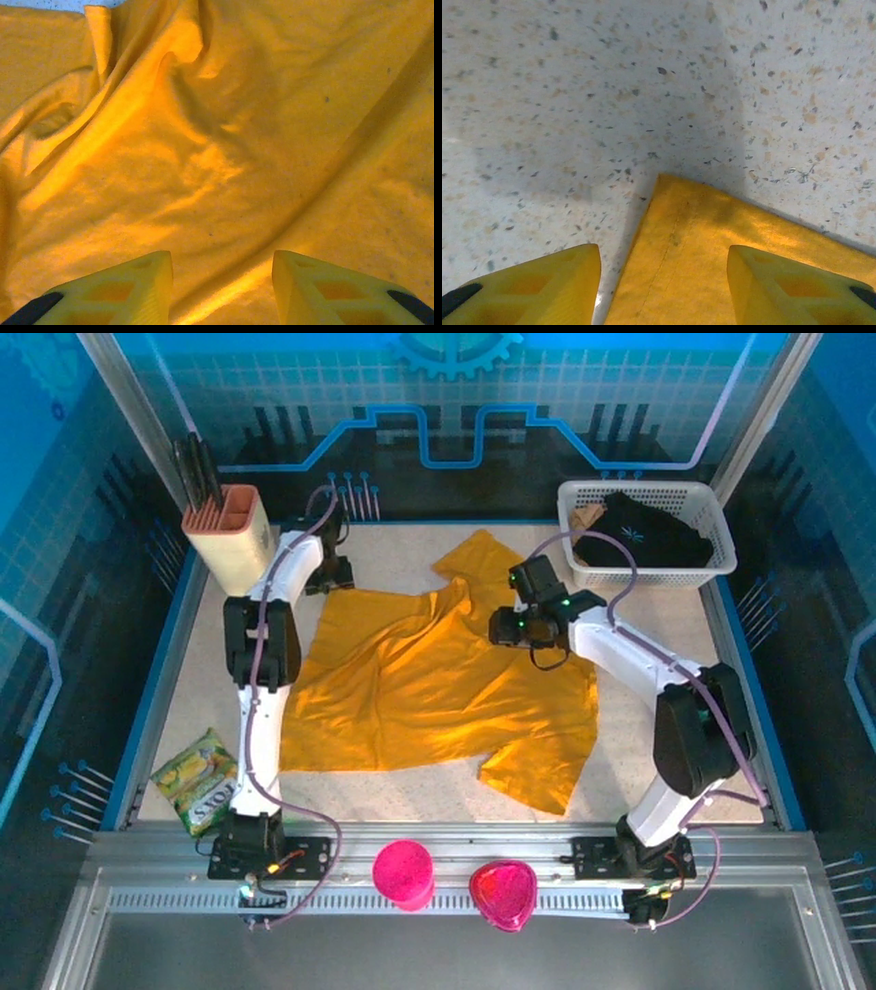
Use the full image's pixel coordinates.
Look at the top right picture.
### The speckled desk near <578, 102> and the orange-yellow t-shirt near <713, 257>: distance? Answer in mm. Just the number.
86

### The point at <702, 188> is how far from the point at <781, 22>? Answer in mm. Just the number.
70

### need distance the point at <652, 173> to the point at <567, 115>
Answer in mm. Just the number.
42

### The orange-yellow t-shirt near <713, 257>: more than 200 mm from the lens or not? True or false?
false

### Need depth of the speckled desk near <578, 102> from the camera. Answer in mm. Just the number.
106

### Depth estimate for the point at <830, 232>, please. Answer in mm. Just the number.
109

### Say the depth of the point at <767, 242>. Answer in mm. Just the number.
110

